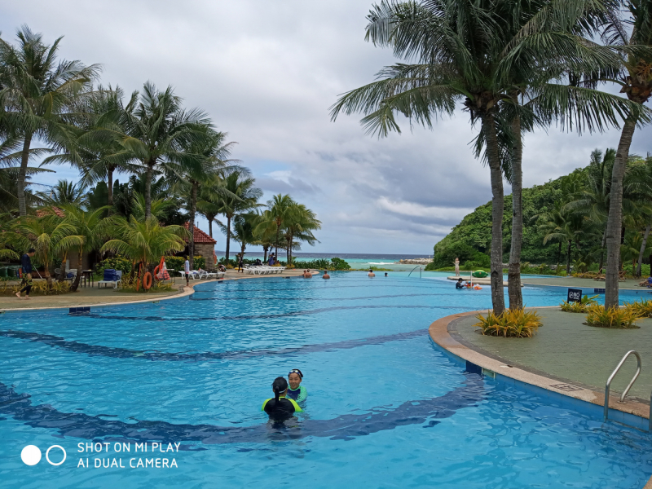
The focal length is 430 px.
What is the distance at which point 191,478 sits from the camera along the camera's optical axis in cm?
432

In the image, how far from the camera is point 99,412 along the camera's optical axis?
5.87m

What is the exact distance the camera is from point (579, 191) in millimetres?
35469

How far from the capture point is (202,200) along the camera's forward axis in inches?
1487

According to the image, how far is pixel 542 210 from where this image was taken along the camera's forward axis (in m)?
51.2

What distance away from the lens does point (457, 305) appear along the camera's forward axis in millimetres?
18625

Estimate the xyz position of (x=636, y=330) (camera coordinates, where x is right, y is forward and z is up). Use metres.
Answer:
(7.73, 10.71, -2.14)

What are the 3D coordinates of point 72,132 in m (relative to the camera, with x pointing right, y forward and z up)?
(-13.49, 22.92, 5.97)

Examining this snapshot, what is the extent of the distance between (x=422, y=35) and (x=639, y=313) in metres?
10.3

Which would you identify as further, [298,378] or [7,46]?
[7,46]

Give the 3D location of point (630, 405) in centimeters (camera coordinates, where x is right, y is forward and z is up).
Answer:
(365, 516, -193)

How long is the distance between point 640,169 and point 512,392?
30.0 m

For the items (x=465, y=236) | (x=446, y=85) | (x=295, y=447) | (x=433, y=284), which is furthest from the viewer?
(x=465, y=236)

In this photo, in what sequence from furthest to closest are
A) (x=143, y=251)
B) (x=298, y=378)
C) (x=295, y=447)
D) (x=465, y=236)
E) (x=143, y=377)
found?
(x=465, y=236) → (x=143, y=251) → (x=143, y=377) → (x=298, y=378) → (x=295, y=447)

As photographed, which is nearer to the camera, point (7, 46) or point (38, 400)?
point (38, 400)

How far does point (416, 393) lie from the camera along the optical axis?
683 cm

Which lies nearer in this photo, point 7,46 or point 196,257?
point 7,46

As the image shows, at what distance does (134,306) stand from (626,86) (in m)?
16.6

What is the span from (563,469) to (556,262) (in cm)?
5090

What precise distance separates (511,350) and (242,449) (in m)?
5.80

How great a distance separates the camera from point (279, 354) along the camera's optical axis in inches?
362

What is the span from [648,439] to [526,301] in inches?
682

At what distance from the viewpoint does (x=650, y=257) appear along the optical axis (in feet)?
117
